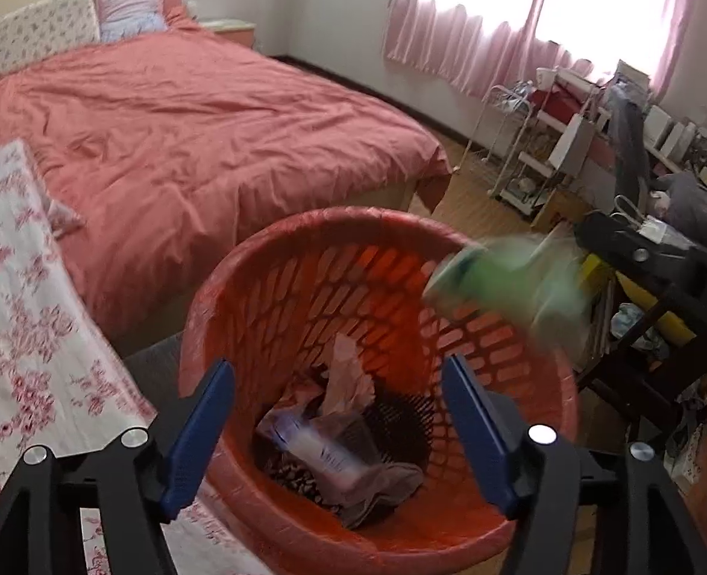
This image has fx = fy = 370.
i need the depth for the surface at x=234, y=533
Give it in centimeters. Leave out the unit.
15.0
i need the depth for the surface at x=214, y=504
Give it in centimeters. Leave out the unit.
14.9
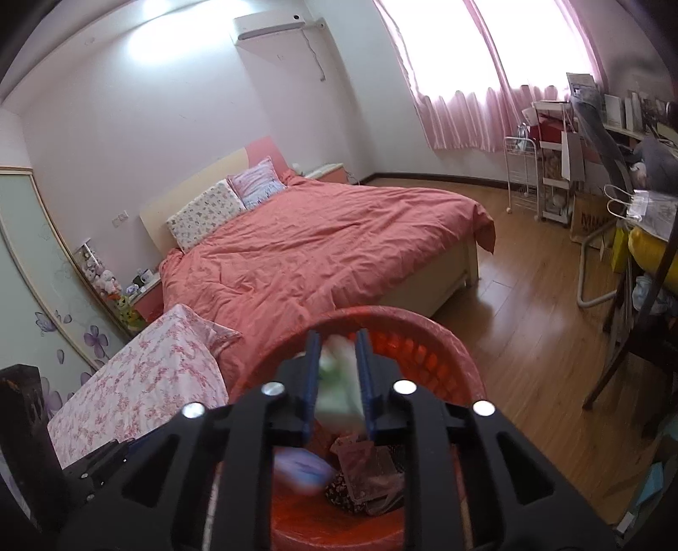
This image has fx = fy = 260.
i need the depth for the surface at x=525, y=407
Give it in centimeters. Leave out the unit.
65.4
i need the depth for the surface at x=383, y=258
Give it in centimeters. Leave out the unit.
82.4
